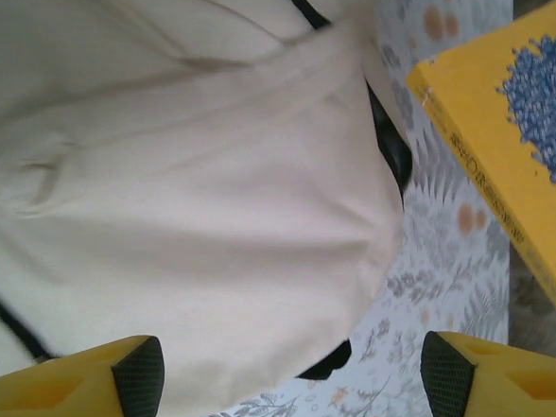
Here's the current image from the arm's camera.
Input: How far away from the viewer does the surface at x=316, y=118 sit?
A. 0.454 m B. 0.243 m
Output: B
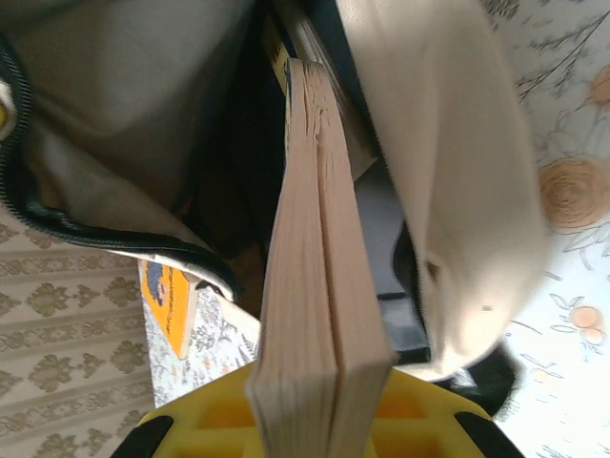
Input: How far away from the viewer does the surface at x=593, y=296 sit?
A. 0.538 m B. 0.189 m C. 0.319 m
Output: B
